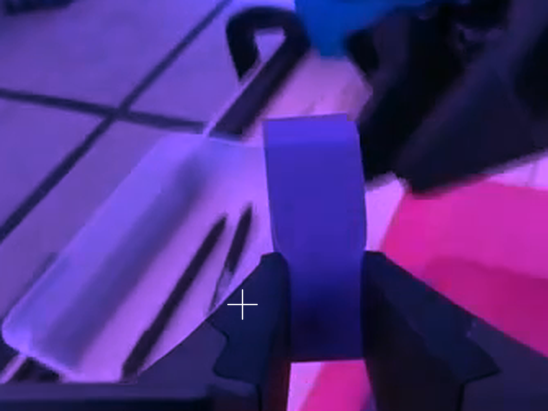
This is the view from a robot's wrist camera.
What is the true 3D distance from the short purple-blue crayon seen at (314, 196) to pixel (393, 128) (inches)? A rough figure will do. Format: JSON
{"result_in": 4}

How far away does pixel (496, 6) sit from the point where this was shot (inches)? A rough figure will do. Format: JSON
{"result_in": 8}

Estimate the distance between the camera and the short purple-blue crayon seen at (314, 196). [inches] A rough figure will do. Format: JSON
{"result_in": 4}

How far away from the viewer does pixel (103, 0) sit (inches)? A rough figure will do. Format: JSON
{"result_in": 117}

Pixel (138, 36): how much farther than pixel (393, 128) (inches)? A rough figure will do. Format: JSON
{"result_in": 94}

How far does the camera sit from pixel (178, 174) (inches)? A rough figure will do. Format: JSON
{"result_in": 17}

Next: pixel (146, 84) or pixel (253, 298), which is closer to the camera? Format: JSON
{"result": "pixel (253, 298)"}

